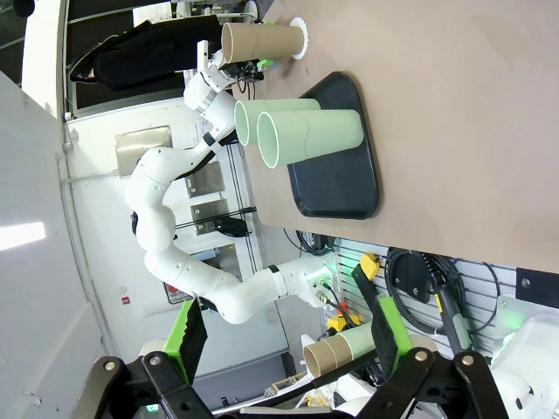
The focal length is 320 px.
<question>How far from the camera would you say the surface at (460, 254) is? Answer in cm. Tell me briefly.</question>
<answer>The distance from the camera to the surface at (460, 254) is 36.4 cm.</answer>
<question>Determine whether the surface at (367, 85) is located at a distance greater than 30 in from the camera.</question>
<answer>no</answer>
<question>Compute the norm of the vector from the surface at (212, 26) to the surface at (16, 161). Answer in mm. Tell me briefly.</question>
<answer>Going straight from the surface at (212, 26) to the surface at (16, 161) covers 2144 mm.</answer>
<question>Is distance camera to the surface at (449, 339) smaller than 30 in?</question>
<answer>yes</answer>
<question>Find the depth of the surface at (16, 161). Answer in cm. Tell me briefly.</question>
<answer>The camera sees the surface at (16, 161) at a depth of 216.7 cm.</answer>
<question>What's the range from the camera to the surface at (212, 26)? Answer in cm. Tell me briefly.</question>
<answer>The z-distance from the camera to the surface at (212, 26) is 203.2 cm.</answer>
